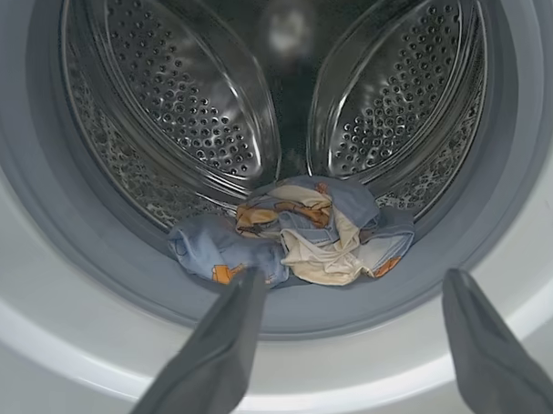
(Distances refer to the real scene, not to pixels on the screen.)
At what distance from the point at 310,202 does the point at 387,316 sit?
141 millimetres

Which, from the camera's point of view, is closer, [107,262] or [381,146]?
[107,262]

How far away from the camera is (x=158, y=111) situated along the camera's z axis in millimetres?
665

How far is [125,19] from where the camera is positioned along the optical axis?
599 mm

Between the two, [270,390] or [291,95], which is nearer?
[270,390]

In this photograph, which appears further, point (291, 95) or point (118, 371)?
point (291, 95)

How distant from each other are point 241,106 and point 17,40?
40.5 centimetres

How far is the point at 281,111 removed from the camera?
64.5cm

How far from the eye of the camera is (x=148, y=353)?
0.39 meters

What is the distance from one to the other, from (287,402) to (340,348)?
7.5 centimetres

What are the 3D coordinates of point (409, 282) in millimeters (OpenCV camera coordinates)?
(105, 61, 345)

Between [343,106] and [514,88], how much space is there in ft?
1.30

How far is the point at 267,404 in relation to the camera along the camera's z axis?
404mm

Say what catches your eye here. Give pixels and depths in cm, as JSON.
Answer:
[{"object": "perforated drum", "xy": [198, 96], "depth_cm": 64.9}]

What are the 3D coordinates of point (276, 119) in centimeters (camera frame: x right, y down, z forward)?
(0.2, -12.3, 65.3)

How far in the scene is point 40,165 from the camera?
11.68 inches

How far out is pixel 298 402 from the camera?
0.40 meters

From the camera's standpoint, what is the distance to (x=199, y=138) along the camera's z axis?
2.234ft
